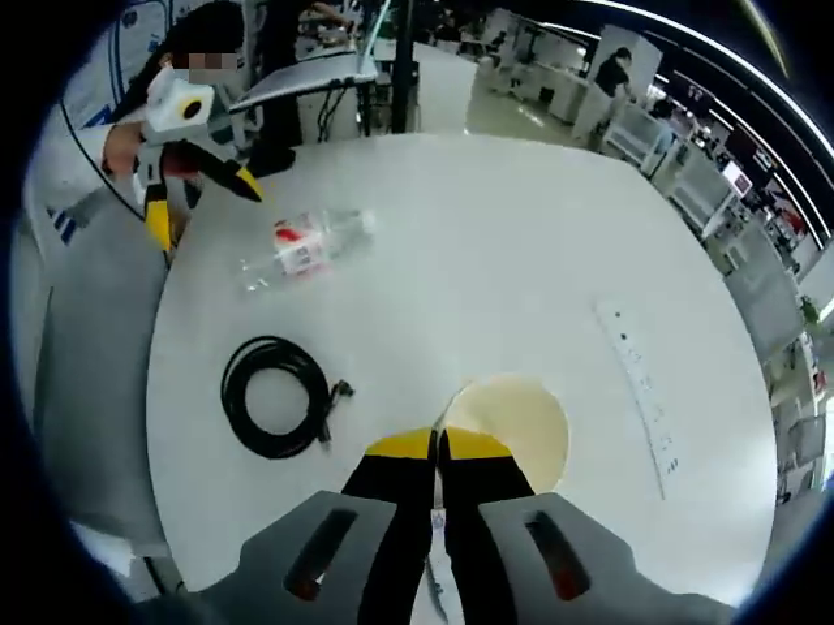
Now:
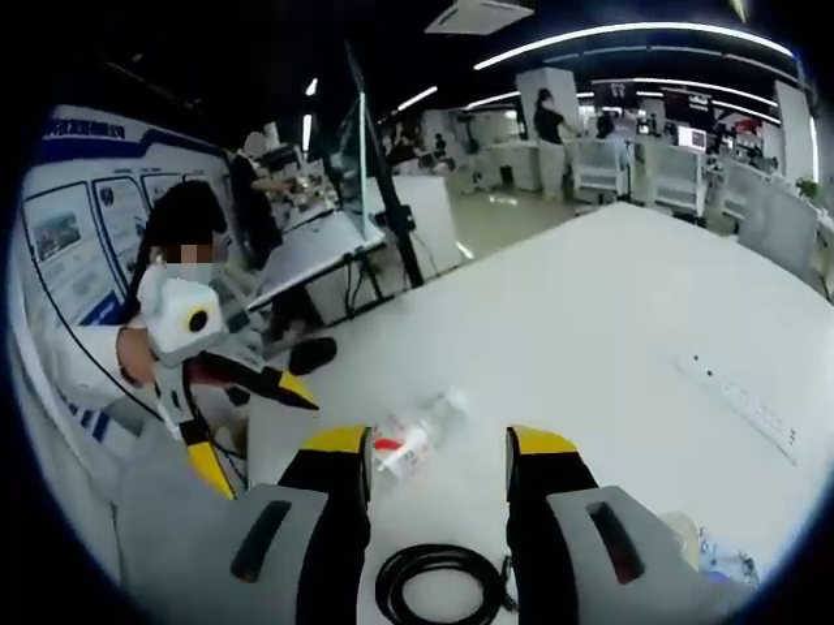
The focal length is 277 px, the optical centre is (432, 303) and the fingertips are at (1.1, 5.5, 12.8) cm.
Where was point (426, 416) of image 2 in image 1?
[334, 223]
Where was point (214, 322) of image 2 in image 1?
[204, 113]
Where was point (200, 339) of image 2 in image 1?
[187, 126]
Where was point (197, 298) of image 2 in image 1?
[198, 91]
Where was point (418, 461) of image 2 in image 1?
[311, 262]
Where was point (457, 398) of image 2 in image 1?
[370, 221]
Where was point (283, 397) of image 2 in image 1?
[235, 187]
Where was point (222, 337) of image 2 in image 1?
[204, 132]
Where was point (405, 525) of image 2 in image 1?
[276, 319]
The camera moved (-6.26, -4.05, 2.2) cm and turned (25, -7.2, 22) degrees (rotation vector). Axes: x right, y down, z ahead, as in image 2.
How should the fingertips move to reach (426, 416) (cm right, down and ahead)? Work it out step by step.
Same point in image 1: (334, 223)
Lens distortion: too large to triangulate
Estimated depth ≈ 26.0 cm
Right of the camera ≈ -0.6 cm
Down from the camera ≈ 11.3 cm
From the fingertips = (right, down, depth) − fingertips = (-0.6, 11.3, 26.0) − (1.1, 5.5, 12.8) = (-1.7, 5.8, 13.2) cm
Between the fingers? no
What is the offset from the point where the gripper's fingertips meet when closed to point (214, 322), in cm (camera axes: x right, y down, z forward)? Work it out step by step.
Same point in image 1: (204, 113)
Lens distortion: too large to triangulate
Estimated depth ≈ 19.3 cm
Right of the camera ≈ -19.8 cm
Down from the camera ≈ 1.7 cm
From the fingertips = (right, down, depth) − fingertips = (-19.8, 1.7, 19.3) − (1.1, 5.5, 12.8) = (-20.9, -3.8, 6.5) cm
Between the fingers? no
